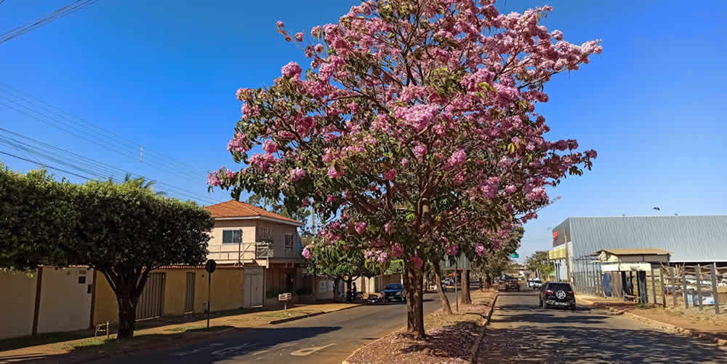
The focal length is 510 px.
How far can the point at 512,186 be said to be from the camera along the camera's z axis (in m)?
10.6

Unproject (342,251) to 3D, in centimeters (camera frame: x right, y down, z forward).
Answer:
(-43, 138, 1012)

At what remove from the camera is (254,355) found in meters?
13.6

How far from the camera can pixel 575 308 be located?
104 ft

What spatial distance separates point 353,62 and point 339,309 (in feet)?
85.5

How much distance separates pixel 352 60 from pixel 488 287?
60274 mm

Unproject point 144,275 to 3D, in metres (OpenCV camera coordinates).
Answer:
(-7.22, 3.08, 16.75)

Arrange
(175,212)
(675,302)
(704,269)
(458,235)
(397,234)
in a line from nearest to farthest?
(397,234) < (458,235) < (175,212) < (675,302) < (704,269)

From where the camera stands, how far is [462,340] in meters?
13.9

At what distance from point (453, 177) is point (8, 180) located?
36.4 ft

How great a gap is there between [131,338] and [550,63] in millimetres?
14753

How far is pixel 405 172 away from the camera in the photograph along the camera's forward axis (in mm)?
11070

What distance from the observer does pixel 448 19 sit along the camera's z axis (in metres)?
9.95

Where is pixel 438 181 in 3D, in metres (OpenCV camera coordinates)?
(1.61, -0.01, 10.98)

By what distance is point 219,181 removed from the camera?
988 centimetres

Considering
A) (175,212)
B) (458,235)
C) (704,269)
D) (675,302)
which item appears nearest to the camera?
(458,235)

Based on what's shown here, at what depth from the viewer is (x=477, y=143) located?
35.3 feet

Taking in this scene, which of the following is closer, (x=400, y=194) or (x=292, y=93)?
(x=292, y=93)

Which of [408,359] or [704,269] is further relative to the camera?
[704,269]

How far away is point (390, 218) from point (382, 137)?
176cm

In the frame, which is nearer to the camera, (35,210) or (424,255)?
(424,255)

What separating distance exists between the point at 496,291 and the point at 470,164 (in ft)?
166

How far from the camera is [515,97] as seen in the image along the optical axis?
8789 millimetres
